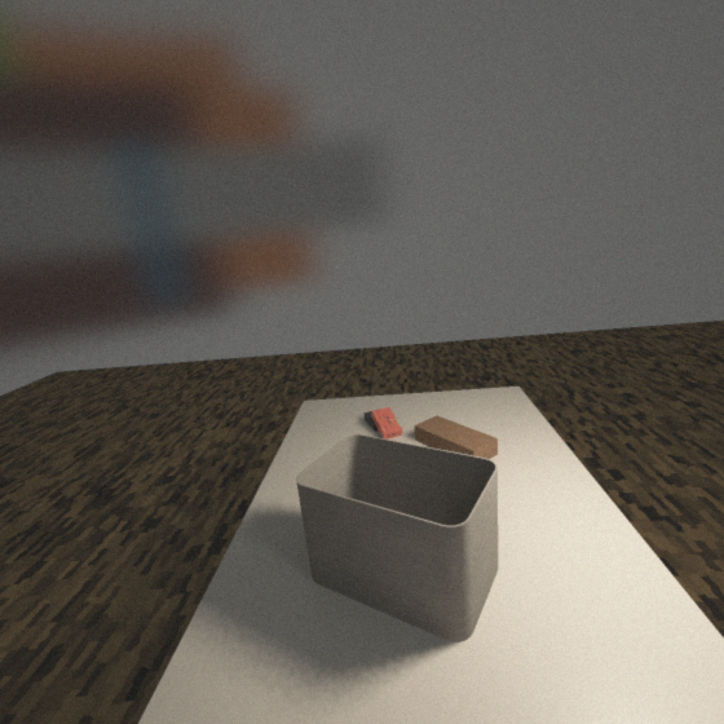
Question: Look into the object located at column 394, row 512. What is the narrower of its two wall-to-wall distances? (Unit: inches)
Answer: 7.2

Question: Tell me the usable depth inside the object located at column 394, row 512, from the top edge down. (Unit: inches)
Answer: 7.6

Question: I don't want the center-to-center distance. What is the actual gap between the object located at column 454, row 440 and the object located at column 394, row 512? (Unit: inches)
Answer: 10.7

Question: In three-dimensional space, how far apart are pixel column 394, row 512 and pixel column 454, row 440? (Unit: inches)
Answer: 20.8

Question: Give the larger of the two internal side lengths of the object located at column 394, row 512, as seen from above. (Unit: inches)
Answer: 11.3

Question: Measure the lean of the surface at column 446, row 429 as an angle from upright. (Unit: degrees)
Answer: 90

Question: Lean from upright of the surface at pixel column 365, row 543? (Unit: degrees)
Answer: 0

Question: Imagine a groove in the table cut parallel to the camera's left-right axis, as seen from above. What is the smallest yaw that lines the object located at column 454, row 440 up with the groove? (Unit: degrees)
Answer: 54

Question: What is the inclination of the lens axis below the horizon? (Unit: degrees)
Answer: 17

